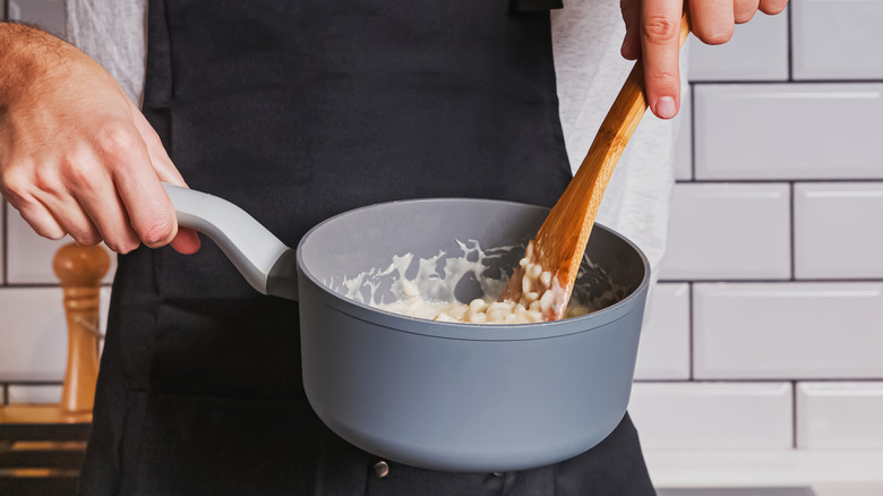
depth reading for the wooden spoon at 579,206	25.2 inches.
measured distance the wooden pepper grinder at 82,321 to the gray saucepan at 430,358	23.0 inches.
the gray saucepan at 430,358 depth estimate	21.2 inches.
